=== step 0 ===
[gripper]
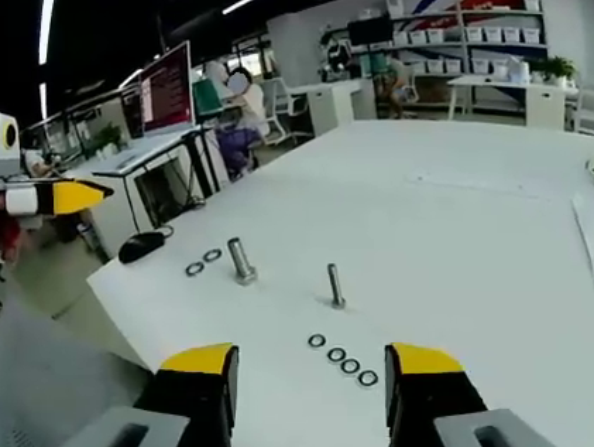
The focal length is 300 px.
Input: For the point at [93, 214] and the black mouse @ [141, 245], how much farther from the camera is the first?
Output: 48.7 in
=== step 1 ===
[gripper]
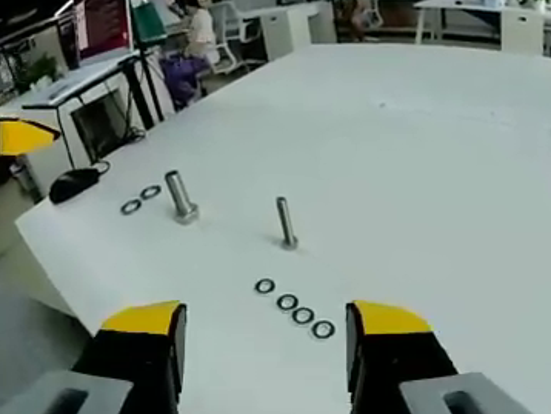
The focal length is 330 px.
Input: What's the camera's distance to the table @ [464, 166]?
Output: 15.2 in
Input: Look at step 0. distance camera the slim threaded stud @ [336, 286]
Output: 13.1 in
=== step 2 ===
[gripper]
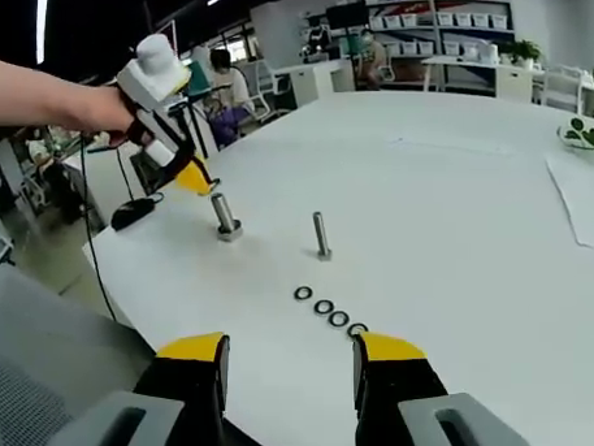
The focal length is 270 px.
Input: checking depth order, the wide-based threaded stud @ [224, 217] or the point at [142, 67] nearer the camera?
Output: the point at [142, 67]
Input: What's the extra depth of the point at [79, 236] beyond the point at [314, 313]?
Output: 84.0 in
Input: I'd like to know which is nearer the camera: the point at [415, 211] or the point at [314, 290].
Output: the point at [314, 290]
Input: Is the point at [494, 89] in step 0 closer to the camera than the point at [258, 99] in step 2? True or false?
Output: false
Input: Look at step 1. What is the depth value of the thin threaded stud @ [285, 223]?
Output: 12.8 in
